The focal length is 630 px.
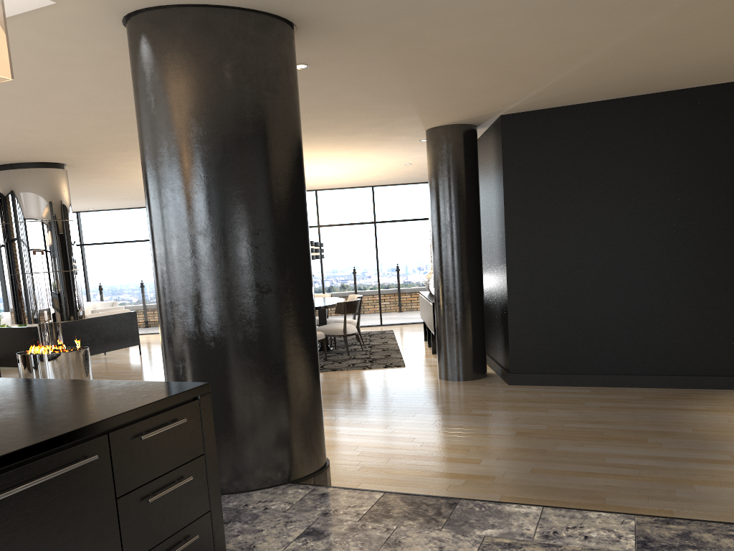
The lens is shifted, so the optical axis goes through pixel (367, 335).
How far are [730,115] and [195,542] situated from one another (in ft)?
18.8

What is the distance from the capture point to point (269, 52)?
10.9 ft

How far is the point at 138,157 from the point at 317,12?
15.4ft

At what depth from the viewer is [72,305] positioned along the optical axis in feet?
24.7

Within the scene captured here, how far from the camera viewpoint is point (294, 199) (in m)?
3.49

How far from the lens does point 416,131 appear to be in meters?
6.89

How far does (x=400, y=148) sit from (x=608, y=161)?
9.32 ft

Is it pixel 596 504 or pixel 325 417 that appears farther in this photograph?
pixel 325 417

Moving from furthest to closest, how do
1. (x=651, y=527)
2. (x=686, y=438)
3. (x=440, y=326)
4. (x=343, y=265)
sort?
(x=343, y=265) > (x=440, y=326) > (x=686, y=438) > (x=651, y=527)

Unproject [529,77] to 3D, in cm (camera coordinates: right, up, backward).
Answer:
(126, 201, -492)

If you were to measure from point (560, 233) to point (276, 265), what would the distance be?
3744 mm

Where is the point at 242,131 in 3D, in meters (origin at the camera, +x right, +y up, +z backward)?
(-0.64, 1.05, -3.26)

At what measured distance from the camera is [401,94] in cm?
519

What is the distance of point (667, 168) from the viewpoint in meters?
5.79

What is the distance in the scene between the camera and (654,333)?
6034 mm

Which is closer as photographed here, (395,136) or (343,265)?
(395,136)

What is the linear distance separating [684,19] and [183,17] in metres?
2.92

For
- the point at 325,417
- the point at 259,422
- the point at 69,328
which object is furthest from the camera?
the point at 69,328

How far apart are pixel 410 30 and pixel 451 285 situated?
345 cm

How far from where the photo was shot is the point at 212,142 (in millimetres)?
3217

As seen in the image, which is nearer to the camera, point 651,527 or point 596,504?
point 651,527

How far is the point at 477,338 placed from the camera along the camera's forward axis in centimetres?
695

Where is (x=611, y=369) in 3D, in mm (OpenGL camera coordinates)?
(2404, -324, -6233)
